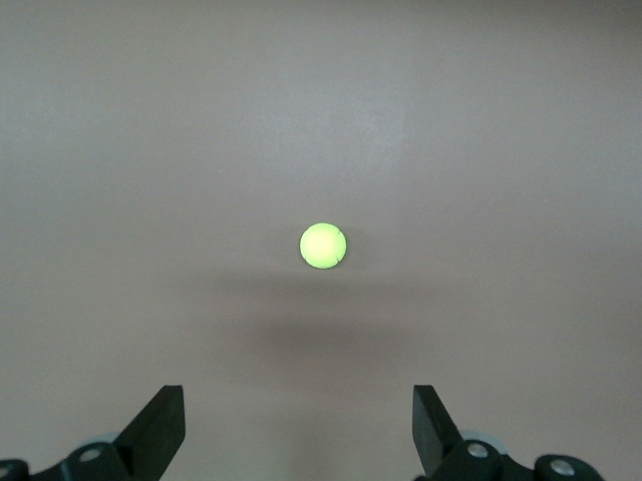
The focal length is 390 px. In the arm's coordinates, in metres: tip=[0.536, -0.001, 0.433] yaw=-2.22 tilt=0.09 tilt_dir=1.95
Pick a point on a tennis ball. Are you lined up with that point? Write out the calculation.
Tennis ball: pixel (322, 241)
Going straight down, the gripper lands at: (329, 243)
Offset right in the picture ≈ -0.011 m
Offset up in the picture ≈ 0.004 m
Picture right, in the arm's axes = (cos(yaw), sin(yaw)) = (cos(-2.22), sin(-2.22)) = (-0.605, -0.797)
Picture up, in the arm's axes = (-sin(yaw), cos(yaw)) = (0.797, -0.605)
Move = offset right · picture right + offset up · picture up = -0.011 · (-0.605, -0.797) + 0.004 · (0.797, -0.605) = (0.010, 0.006) m
Goal = tip + move = (0.536, -0.001) + (0.010, 0.006) = (0.546, 0.005) m
Length of the move = √(0.010² + 0.006²) = 0.012 m
Lined up (within 0.02 m)? 0.012 < 0.02, so yes
